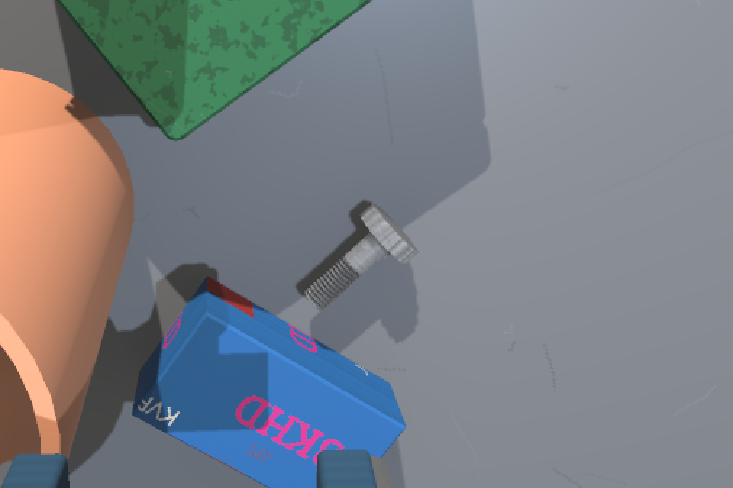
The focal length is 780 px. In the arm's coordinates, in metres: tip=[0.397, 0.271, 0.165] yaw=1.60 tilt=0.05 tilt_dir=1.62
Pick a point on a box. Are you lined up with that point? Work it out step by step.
Box: at (261, 393)
Where the gripper would land: (205, 208)
Offset right in the picture ≈ 0.015 m
Offset up in the picture ≈ -0.047 m
Picture right, in the arm's axes = (cos(yaw), sin(yaw)) = (cos(1.60), sin(1.60)) = (-0.029, 1.000)
Picture up, in the arm's axes = (-sin(yaw), cos(yaw)) = (-1.000, -0.029)
Move = offset right × picture right + offset up × picture up = 0.015 × (-0.029, 1.000) + (-0.047) × (-1.000, -0.029) = (0.047, 0.016) m
Target = tip + move = (0.397, 0.271) + (0.047, 0.016) = (0.444, 0.287) m
Distance to move = √(0.047² + 0.016²) = 0.050 m
Lined up (within 0.02 m)? 0.050 ≥ 0.02, so no
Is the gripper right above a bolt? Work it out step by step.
Bolt: at (362, 257)
Where the gripper would land: (205, 208)
Offset right in the picture ≈ 0.045 m
Offset up in the picture ≈ -0.011 m
Picture right, in the arm's axes = (cos(yaw), sin(yaw)) = (cos(1.60), sin(1.60)) = (-0.029, 1.000)
Picture up, in the arm's axes = (-sin(yaw), cos(yaw)) = (-1.000, -0.029)
Move = offset right × picture right + offset up × picture up = 0.045 × (-0.029, 1.000) + (-0.011) × (-1.000, -0.029) = (0.010, 0.045) m
Target = tip + move = (0.397, 0.271) + (0.010, 0.045) = (0.407, 0.316) m
Distance to move = √(0.010² + 0.045²) = 0.046 m
Lined up (within 0.02 m)? 0.046 ≥ 0.02, so no
